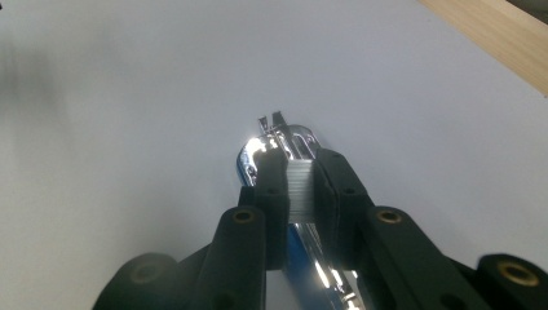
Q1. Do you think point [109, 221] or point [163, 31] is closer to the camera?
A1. Point [109, 221] sits closer.

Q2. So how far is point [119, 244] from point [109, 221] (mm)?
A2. The distance is about 19 mm.

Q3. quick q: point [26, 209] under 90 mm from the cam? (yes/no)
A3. no

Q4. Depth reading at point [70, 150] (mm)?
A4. The depth is 218 mm.

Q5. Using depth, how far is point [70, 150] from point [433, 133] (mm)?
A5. Approximately 273 mm.

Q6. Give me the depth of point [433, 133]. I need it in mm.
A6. Around 197 mm.

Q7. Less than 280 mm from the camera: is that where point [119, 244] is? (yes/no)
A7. yes

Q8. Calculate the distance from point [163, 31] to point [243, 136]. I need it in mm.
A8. Somewhere around 159 mm.

